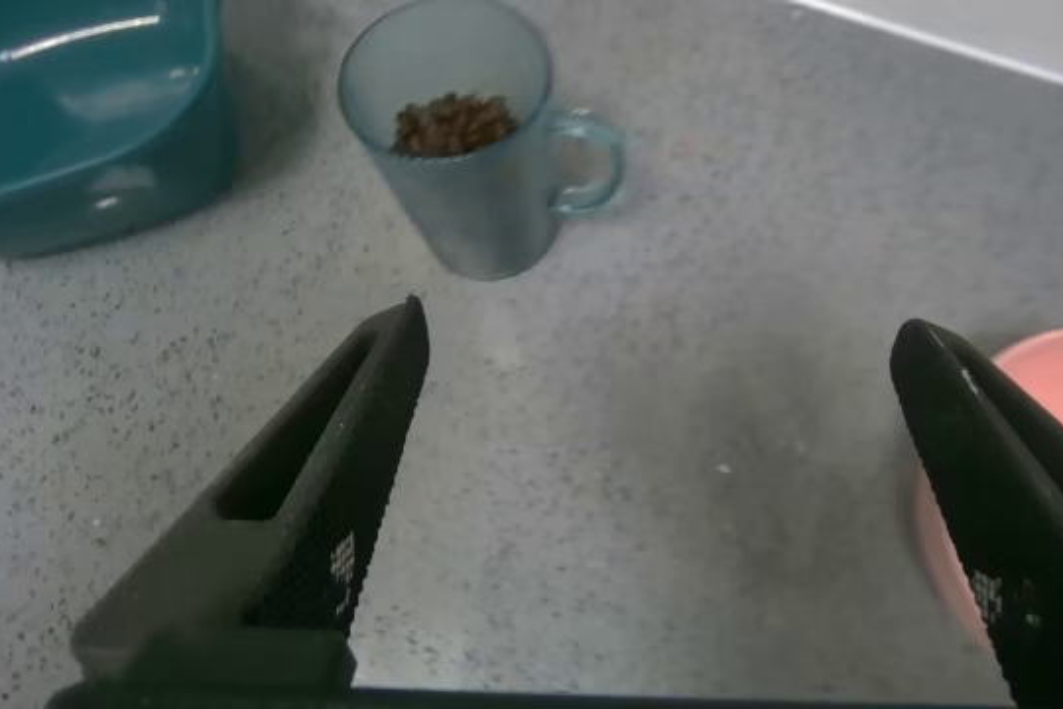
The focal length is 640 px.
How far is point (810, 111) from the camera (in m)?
0.38
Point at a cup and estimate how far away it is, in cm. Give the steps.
Position in the image: (485, 199)
Opposite edges: (392, 190), (551, 67)
Span in the image = √((551 - 392)² + (190 - 67)²) = 201 px
Real span ≈ 8.1 cm
Distance from the camera = focal length · real span / span in the image = 640 · 8.1 / 201 = 25.8 cm
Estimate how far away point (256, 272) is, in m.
0.34
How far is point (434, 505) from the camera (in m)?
0.29
